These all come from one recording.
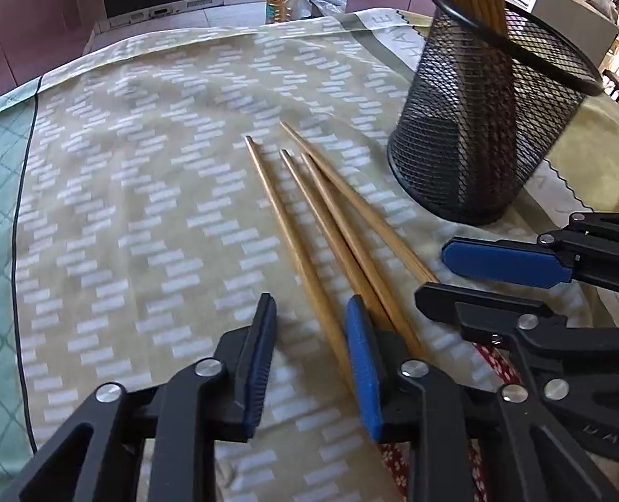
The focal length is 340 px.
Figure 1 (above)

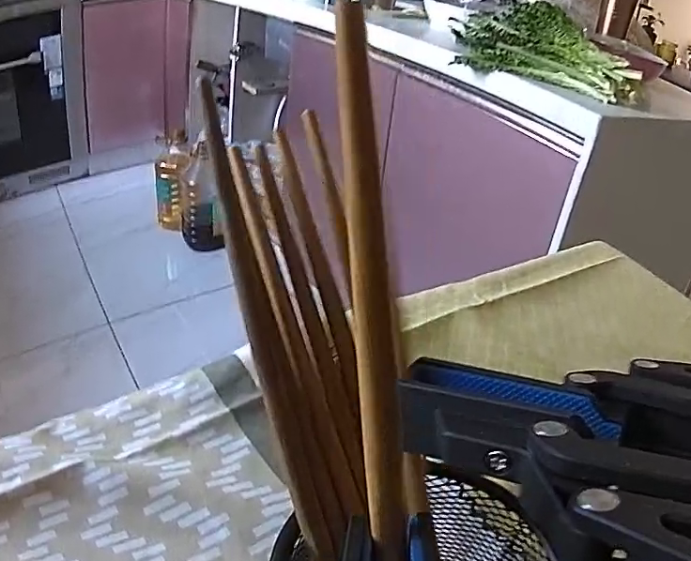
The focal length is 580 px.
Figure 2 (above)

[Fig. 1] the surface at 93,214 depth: 14.0 cm
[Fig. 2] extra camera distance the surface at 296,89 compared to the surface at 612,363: 96.6 cm
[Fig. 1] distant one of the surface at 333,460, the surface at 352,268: the surface at 352,268
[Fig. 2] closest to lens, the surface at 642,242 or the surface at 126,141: the surface at 642,242
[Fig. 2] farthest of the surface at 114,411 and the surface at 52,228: the surface at 52,228
